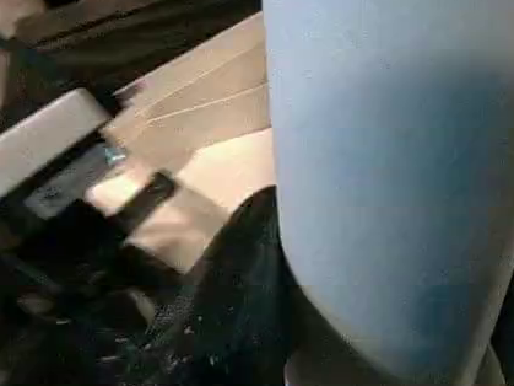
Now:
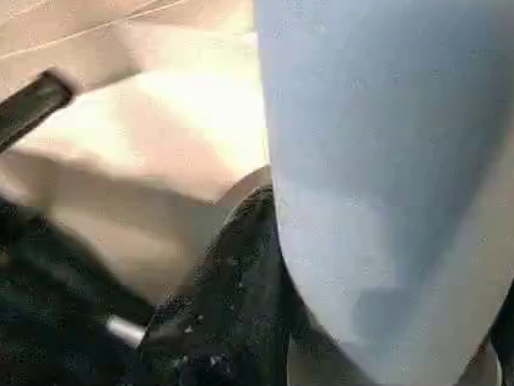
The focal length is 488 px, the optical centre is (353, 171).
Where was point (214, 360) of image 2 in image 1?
on the gripper
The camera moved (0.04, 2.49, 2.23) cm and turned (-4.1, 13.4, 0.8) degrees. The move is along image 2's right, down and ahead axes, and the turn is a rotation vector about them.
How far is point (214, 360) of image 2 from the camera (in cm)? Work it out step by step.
Same point in image 1: it moves with the camera, so can't triangulate
Depth by eye: about 5.2 cm
